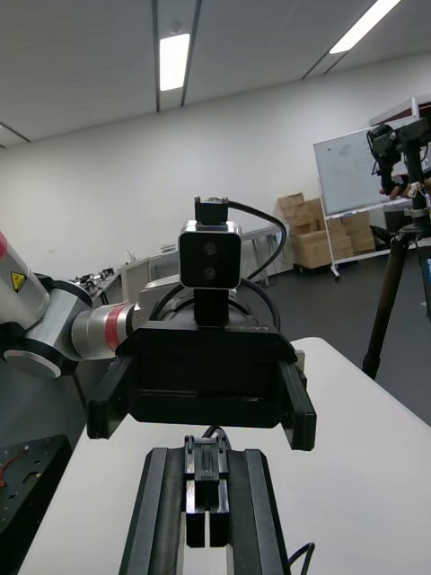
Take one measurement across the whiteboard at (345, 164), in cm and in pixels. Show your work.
True size ≈ 83.6 cm
Endpoints: (338, 138), (357, 208)
Size in pixels = √((357 - 338)² + (208 - 138)²) = 73 px
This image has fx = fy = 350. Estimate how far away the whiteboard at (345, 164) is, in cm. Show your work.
Depth = focal length × true size / size in pixels = 350 × 83.6 / 73 = 400.8 cm
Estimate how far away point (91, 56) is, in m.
2.895
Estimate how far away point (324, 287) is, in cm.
413.6
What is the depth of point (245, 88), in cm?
439.7
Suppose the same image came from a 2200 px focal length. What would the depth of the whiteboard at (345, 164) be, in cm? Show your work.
Depth = focal length × true size / size in pixels = 2200 × 83.6 / 73 = 2519.5 cm
